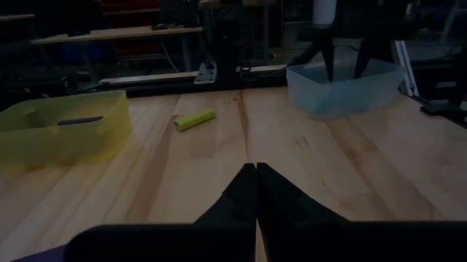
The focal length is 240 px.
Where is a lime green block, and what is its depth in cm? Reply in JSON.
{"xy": [187, 121], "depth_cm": 41.3}
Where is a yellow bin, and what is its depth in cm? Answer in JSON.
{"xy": [67, 130], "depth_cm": 31.3}
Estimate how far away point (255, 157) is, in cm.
33.1
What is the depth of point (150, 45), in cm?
324.7
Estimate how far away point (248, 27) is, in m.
0.507
